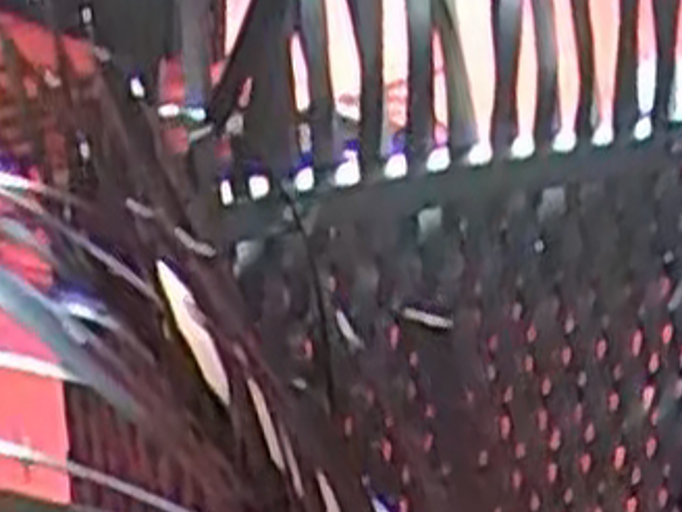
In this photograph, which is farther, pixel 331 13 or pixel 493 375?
pixel 493 375

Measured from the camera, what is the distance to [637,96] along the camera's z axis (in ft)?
1.942

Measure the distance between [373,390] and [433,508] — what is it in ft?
0.227

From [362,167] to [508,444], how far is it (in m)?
0.152

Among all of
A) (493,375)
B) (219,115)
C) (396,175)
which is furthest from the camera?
(493,375)

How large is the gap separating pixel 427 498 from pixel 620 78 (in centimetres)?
17.9

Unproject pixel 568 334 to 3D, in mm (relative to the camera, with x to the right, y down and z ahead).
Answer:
(90, 31, 623)

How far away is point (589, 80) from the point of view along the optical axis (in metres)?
0.579

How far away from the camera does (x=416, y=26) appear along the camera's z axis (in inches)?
21.21

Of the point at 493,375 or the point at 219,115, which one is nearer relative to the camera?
the point at 219,115

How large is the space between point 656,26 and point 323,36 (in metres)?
0.136

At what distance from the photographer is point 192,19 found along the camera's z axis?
0.524 m

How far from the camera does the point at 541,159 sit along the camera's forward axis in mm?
583

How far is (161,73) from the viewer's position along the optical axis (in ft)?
1.649

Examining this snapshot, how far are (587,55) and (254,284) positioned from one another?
15.1 centimetres

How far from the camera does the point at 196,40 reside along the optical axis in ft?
1.724

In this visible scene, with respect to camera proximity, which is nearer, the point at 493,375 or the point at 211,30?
the point at 211,30

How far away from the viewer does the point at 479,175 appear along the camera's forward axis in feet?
1.881

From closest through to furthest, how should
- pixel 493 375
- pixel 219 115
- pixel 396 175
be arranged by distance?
pixel 219 115 < pixel 396 175 < pixel 493 375

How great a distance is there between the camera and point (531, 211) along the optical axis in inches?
23.13

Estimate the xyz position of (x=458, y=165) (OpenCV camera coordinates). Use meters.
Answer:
(0.042, -0.032, 0.566)

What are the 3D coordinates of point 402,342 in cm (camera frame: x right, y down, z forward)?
(2.2, 3.2, 58.3)
